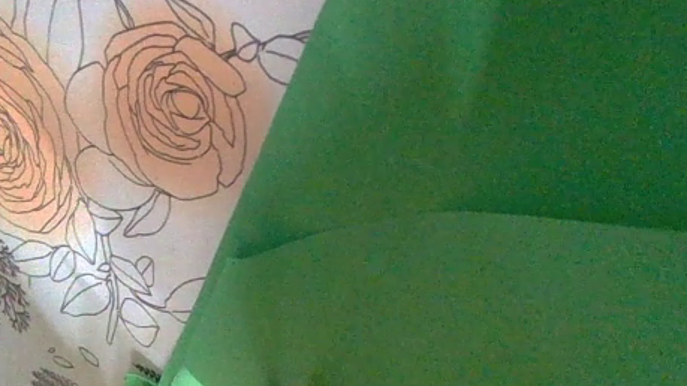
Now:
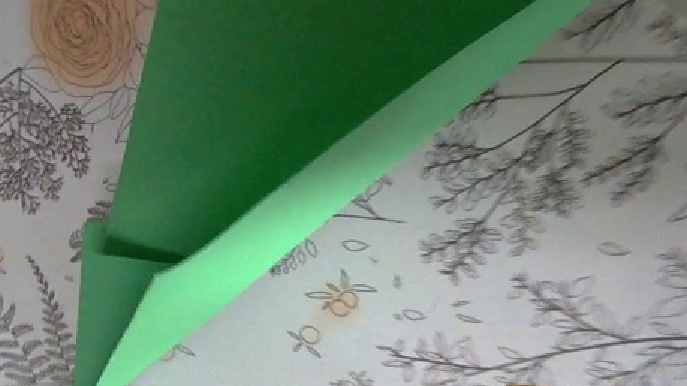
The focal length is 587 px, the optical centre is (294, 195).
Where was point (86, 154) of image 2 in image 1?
[24, 309]
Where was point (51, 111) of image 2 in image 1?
out of view
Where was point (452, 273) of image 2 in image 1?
out of view
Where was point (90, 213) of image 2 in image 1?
[35, 376]
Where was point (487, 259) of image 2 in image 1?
out of view
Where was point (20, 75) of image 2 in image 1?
out of view
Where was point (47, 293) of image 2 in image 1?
out of view
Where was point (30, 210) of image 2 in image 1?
out of view
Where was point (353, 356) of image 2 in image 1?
out of view
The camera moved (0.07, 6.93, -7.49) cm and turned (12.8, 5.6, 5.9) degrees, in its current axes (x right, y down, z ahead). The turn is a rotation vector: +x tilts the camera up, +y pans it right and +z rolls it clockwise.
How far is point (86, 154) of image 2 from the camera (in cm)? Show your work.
In image 1: (24, 309)
Lens distortion: small
With the camera's turn undone = (24, 309) rotated by (-12.8, -5.6, -5.9) degrees = (-52, 500)
Disparity in y = 500 - 154 = 346 px
Pixels from centre = 500 - 195 = 305 px
Depth = (focal length · move down - pixels from centre · move ahead) / disparity = (587 · 6.93 - 305 · (-7.49)) / 346 = (4067.91 - (-2284.45)) / 346 = 6352.36 / 346 = 18.4 cm
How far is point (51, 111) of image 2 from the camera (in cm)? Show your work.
In image 1: out of view, so can't triangulate
Depth ≈ 18.4 cm
